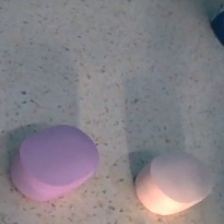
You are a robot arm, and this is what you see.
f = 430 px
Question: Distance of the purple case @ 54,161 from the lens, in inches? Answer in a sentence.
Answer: The range from the camera to the purple case @ 54,161 is 10.0 inches.

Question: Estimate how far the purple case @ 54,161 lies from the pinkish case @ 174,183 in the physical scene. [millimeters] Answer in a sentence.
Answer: Between the pinkish case @ 174,183 and the purple case @ 54,161, the distance is 92 millimeters.

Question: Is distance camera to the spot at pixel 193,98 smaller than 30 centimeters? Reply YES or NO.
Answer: NO.

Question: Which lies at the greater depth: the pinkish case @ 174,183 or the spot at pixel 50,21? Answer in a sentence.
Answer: As for the pinkish case @ 174,183 and the spot at pixel 50,21, the farther away is the spot at pixel 50,21.

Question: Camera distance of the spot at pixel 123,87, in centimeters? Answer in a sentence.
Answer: The depth of the spot at pixel 123,87 is 38.4 centimeters.

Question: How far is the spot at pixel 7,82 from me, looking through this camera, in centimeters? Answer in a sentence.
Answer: Looking through the camera, the spot at pixel 7,82 is about 31.2 centimeters away.

